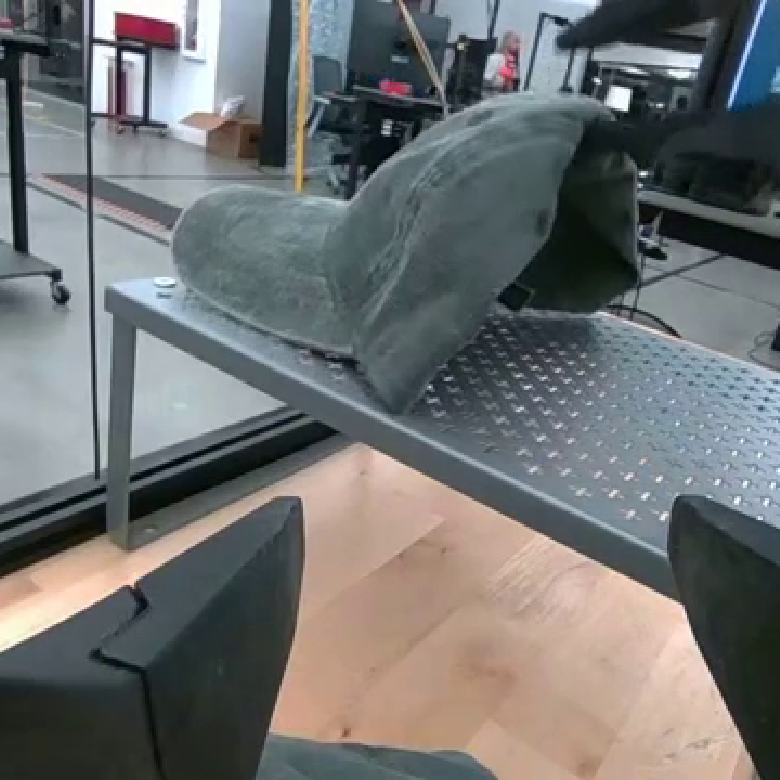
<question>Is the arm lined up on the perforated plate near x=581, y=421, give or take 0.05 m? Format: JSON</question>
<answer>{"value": false}</answer>
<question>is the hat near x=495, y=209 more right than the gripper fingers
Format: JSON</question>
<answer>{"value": true}</answer>
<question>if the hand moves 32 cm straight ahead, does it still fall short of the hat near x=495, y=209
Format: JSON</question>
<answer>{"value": false}</answer>
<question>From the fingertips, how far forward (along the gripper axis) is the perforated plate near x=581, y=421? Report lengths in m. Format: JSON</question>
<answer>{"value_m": 0.151}</answer>
